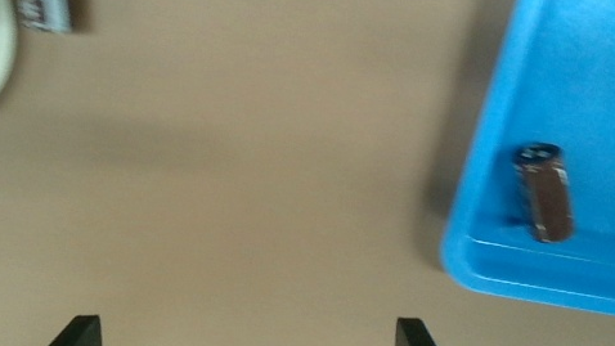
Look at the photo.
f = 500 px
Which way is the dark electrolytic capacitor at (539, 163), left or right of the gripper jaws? right
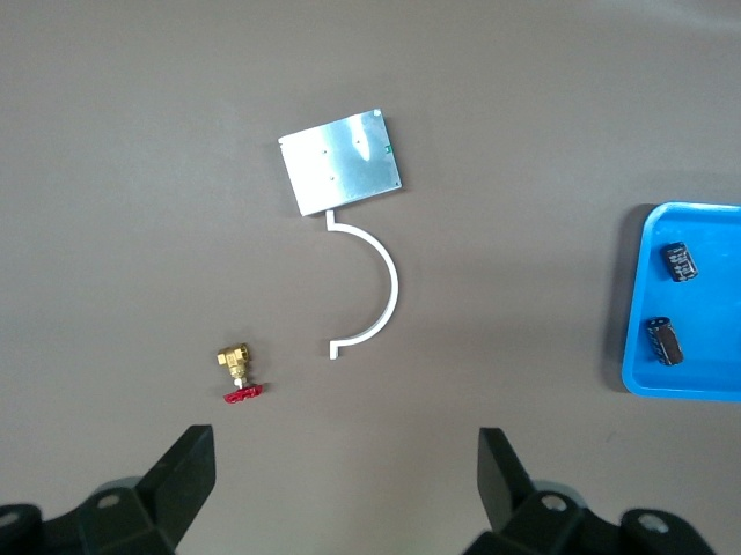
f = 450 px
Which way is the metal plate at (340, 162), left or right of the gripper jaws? left
